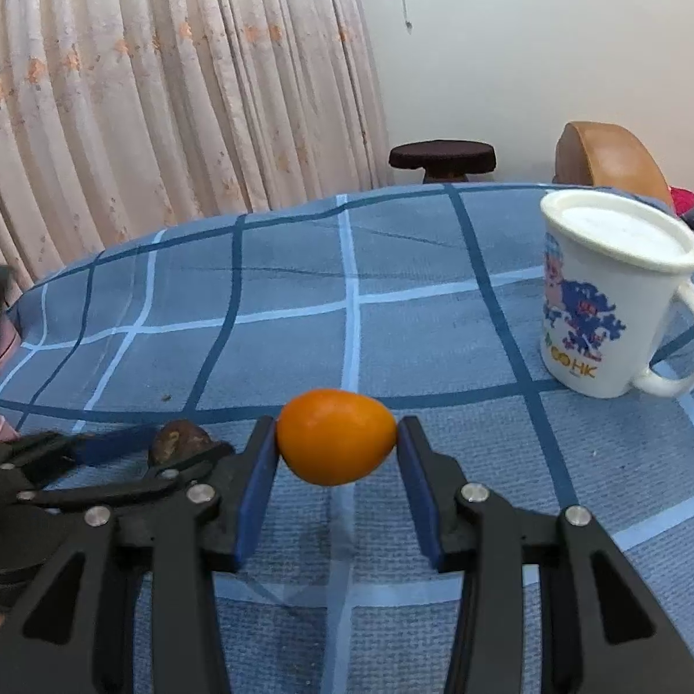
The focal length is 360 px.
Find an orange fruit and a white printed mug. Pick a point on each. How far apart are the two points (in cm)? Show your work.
Orange fruit: at (334, 436), depth ≈ 10.8 cm
White printed mug: at (618, 257), depth ≈ 11.3 cm
Offset across the image ≈ 13.6 cm
Depth offset = 11.3 - 10.8 = 0.5 cm
Total distance = √(offset across the image² + depth offset²) = √(13.6² + 0.5²) = 13.6 cm
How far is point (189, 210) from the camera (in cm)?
124.7
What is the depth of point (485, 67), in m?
1.607
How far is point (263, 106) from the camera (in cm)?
137.5
